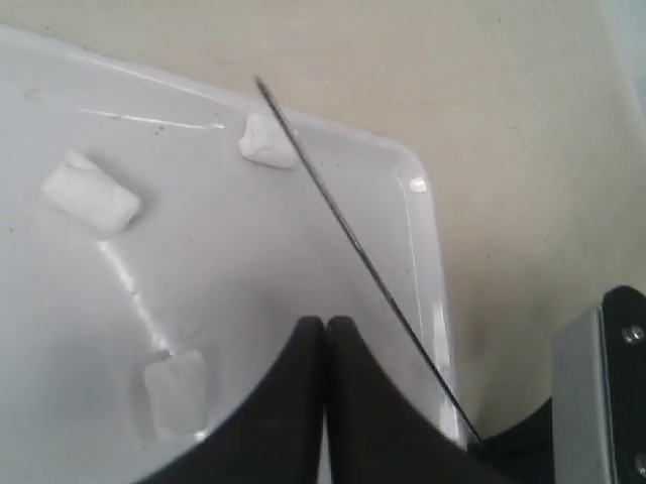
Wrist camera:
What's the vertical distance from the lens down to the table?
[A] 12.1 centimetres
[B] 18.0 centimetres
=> B
